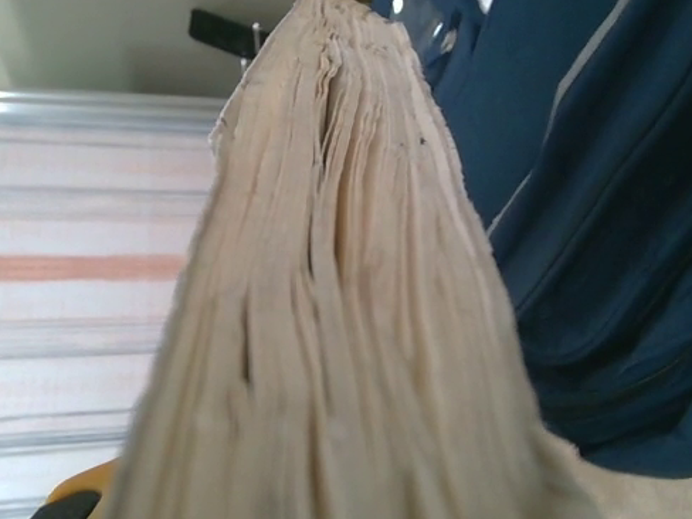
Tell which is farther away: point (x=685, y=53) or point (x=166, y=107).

Point (x=166, y=107) is further.

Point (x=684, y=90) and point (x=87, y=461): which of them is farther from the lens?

Point (x=87, y=461) is further.

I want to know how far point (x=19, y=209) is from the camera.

It's 70.8 centimetres away.

